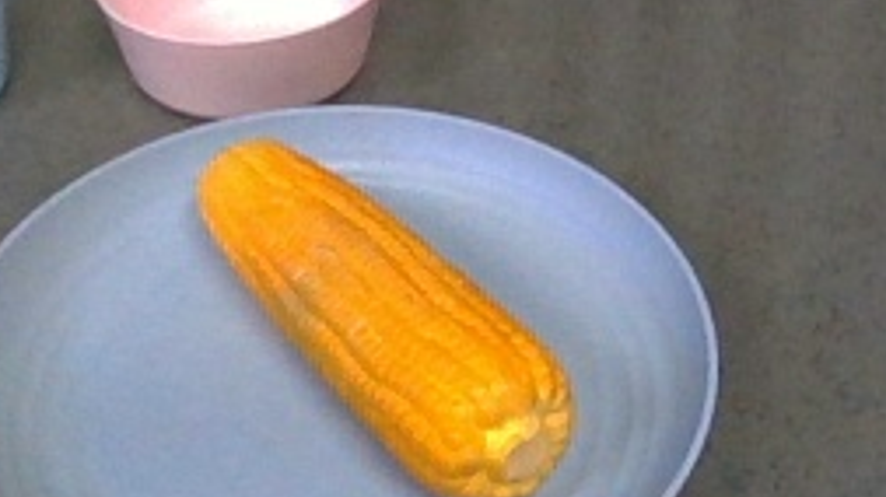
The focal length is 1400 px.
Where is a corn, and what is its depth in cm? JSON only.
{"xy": [414, 348], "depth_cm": 37.8}
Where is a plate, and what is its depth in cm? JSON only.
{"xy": [152, 453], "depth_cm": 40.0}
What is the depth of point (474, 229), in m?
0.475
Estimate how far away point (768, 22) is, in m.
0.620
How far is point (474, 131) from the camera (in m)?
0.492
